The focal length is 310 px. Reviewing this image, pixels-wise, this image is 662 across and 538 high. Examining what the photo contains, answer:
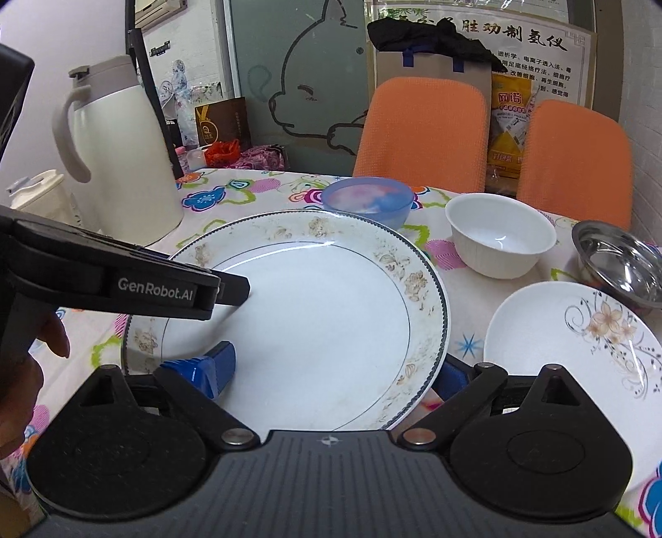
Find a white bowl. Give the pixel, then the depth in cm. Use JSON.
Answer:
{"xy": [502, 236], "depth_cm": 29.9}

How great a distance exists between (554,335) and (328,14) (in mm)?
1470

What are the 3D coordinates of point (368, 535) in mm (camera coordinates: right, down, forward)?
(5, 38, 32)

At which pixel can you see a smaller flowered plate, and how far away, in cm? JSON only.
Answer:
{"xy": [573, 353], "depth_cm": 18.5}

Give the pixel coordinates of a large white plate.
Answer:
[323, 315]

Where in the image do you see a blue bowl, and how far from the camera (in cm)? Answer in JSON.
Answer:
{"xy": [369, 201], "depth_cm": 35.2}

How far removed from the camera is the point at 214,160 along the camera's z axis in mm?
1311

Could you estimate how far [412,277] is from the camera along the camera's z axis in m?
0.153

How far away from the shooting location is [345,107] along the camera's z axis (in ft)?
4.296

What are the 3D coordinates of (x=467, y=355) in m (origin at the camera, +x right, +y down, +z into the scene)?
(0.098, 0.062, 0.202)

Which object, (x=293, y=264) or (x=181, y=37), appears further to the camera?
(x=181, y=37)

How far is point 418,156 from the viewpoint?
773 mm

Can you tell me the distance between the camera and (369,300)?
0.164 metres

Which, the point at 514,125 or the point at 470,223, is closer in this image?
the point at 470,223

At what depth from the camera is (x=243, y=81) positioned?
4.628 feet

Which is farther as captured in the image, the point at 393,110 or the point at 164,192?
the point at 393,110

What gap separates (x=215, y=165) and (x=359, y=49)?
0.839 metres

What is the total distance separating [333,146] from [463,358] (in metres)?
1.426

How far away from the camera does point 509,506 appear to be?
3.2cm

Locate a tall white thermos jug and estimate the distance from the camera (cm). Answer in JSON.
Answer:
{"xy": [123, 165], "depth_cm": 29.4}

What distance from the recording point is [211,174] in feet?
1.813

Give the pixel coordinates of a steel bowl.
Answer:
(623, 265)

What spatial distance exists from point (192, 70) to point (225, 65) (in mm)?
308
